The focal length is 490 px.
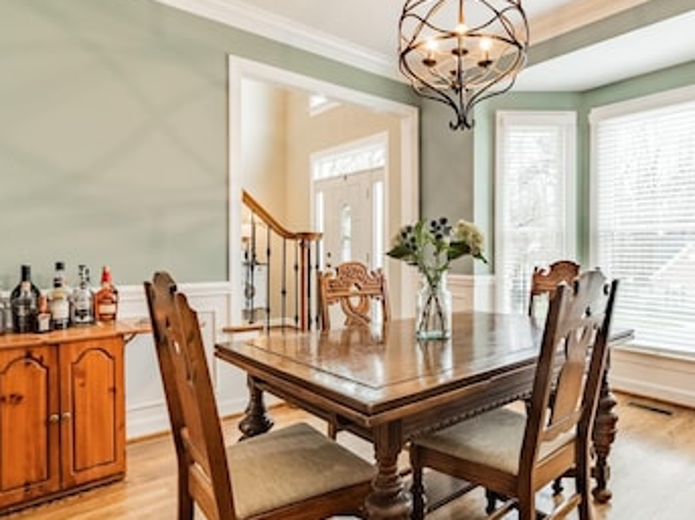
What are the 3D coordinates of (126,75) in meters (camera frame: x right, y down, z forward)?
(-1.26, -1.10, 3.16)

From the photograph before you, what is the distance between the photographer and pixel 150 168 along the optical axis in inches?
128

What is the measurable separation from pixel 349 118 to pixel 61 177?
12.3 feet

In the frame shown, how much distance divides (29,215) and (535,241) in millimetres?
3488

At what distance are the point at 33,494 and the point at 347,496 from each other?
172 centimetres

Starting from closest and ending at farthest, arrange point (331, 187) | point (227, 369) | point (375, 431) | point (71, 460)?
point (375, 431) → point (71, 460) → point (227, 369) → point (331, 187)

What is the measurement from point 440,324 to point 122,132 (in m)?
2.27

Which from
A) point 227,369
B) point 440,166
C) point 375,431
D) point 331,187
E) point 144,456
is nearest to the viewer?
point 375,431

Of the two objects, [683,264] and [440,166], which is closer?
[683,264]

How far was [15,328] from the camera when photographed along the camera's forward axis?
2.67 meters

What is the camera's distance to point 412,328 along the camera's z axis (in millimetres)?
2365

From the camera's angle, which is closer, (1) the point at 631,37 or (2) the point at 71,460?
(2) the point at 71,460

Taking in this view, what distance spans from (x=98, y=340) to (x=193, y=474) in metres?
1.27

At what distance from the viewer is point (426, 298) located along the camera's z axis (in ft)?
6.77

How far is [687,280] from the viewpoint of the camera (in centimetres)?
332

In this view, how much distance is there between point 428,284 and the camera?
2.06 meters

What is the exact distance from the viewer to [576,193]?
13.0 feet

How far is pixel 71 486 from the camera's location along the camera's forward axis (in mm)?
2520

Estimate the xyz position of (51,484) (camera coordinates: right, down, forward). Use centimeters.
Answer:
(-131, 102, 248)

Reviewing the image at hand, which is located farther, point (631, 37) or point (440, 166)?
point (440, 166)

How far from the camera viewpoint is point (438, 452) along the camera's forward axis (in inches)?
66.2

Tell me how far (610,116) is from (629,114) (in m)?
0.15

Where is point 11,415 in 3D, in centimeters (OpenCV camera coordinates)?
(-143, 68, 240)
